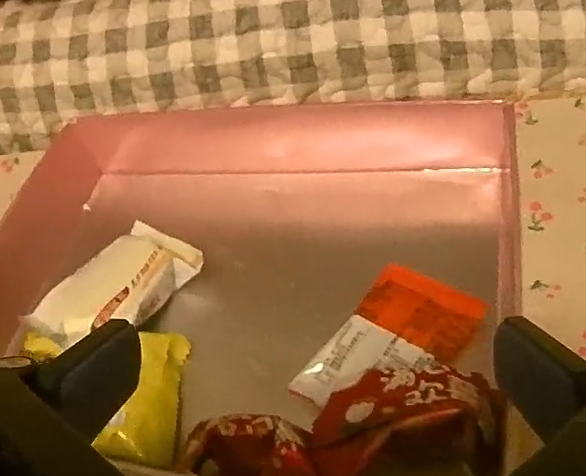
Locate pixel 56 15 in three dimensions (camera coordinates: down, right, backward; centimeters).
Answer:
(-15.7, -17.2, -42.5)

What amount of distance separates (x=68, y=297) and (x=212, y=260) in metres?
0.076

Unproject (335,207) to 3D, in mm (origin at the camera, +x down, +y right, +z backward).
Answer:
(-16, 22, -333)

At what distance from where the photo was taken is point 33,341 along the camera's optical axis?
0.290m

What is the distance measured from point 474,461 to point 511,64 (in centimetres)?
24.7

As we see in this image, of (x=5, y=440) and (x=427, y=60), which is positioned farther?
(x=427, y=60)

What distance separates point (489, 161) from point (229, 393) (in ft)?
0.567

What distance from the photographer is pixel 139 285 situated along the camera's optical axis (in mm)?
295

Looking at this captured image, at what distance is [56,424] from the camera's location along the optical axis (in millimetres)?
77

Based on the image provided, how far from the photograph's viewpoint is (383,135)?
1.078ft

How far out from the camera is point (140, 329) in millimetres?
308

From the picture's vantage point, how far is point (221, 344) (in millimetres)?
293

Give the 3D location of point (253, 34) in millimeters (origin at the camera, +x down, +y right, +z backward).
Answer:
(-125, -25, -385)

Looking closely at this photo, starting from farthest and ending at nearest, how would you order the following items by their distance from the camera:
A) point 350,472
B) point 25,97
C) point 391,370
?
point 25,97 > point 391,370 > point 350,472

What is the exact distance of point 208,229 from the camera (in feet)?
1.128

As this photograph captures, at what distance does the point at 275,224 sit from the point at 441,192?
3.43 inches

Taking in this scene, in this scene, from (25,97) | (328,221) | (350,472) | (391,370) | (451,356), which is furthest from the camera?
(25,97)

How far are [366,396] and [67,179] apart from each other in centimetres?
23.0

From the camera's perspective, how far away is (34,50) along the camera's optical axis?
16.53 inches

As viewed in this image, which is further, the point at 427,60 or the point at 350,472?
the point at 427,60

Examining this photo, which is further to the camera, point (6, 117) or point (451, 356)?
point (6, 117)

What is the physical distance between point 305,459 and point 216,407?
70 mm

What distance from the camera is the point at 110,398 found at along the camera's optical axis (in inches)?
4.42
